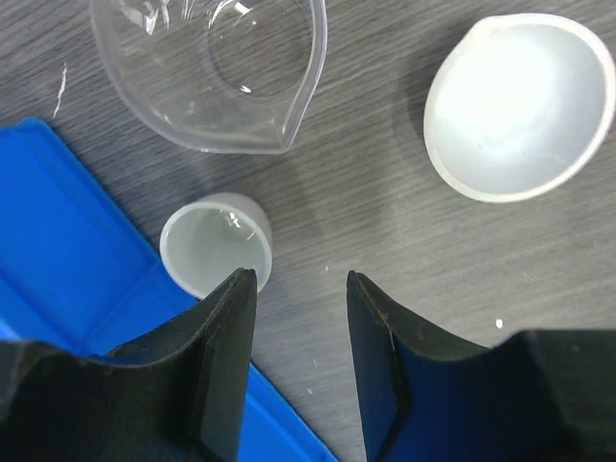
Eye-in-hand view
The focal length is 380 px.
Which way, left or right, should the small frosted cup near column 215, row 243 be dragged across the image to reach the white round dish near column 520, row 101?
Right.
Determine whether the white round dish near column 520, row 101 is down or up from the small frosted cup near column 215, row 243 in the image.
Up.
After a forward step of 0.022 metres, would the gripper's fingertips sit short of the white round dish near column 520, row 101?
Yes.
